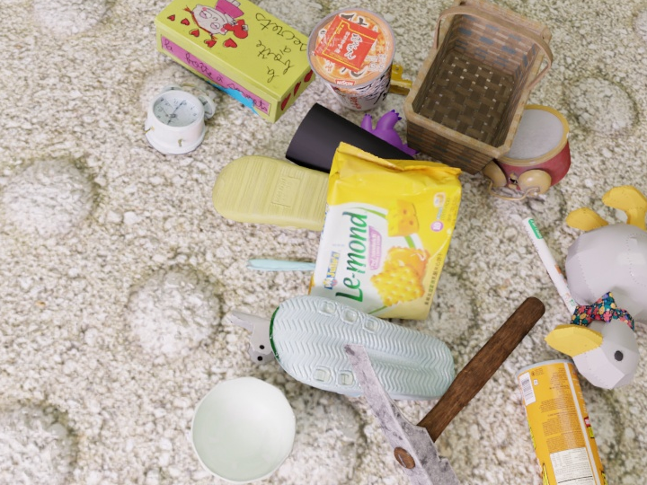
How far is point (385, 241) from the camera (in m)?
0.98
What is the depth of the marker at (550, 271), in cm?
114.7
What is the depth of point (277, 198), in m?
1.05
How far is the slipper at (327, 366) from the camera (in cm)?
100.4
